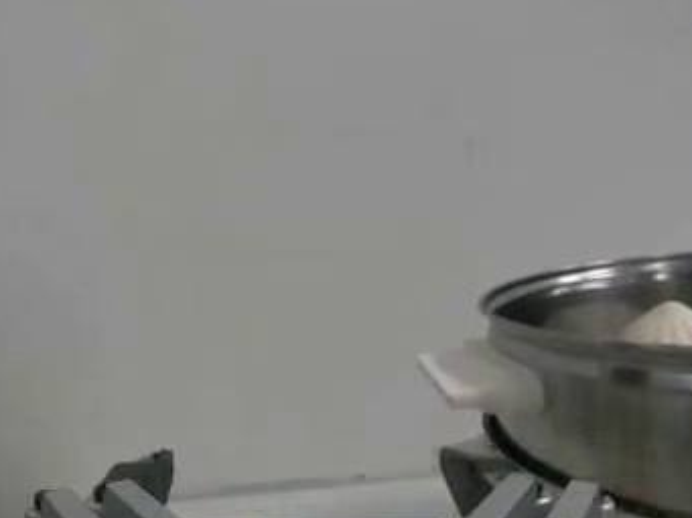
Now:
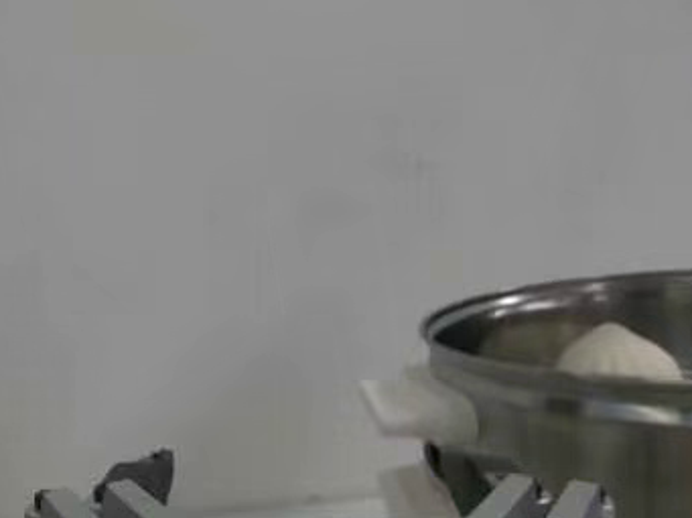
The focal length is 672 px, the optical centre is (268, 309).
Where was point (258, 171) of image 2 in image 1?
[309, 151]
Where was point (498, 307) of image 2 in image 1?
[558, 285]
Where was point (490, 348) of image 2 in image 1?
[552, 324]
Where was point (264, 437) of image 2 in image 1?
[312, 416]
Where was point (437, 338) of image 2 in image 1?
[498, 312]
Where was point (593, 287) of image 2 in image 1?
[655, 266]
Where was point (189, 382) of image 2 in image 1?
[238, 361]
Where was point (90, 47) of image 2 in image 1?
[143, 29]
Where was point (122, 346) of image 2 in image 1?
[173, 324]
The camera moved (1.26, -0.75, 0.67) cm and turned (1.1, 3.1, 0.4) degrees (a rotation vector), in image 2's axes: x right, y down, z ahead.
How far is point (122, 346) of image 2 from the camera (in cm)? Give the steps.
Match in image 1: (173, 324)
Lens distortion: small
With the camera's turn undone = (173, 324) rotated by (-1.1, -3.1, -0.4) degrees = (136, 338)
Disparity in x = 136 − 122 = 14 px
Pixels from centre = 136 − 268 = -132 px
Depth = (focal length × move right − pixels from centre × move ahead) / disparity = (672 × 1.26 − (-132) × 0.67) / 14 = (846.72 − (-88.44)) / 14 = 935.16 / 14 = 66.8 cm
